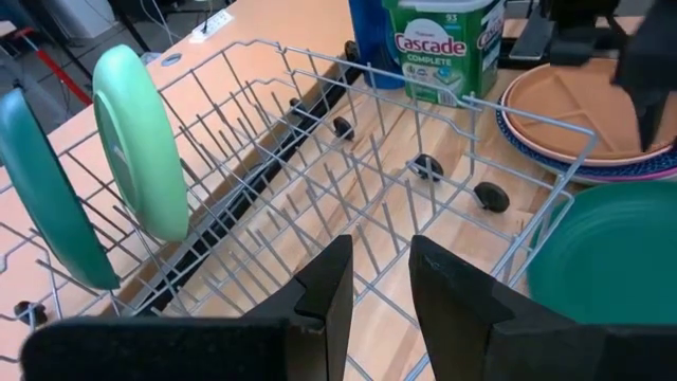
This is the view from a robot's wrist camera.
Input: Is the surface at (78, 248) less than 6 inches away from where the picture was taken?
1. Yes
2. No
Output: 2
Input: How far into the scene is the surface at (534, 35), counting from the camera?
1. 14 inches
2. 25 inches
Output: 2
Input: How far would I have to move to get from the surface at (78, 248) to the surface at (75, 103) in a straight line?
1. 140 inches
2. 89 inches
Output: 1
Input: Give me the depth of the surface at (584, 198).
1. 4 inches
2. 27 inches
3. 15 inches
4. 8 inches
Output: 3
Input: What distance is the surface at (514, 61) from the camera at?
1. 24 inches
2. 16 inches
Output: 1
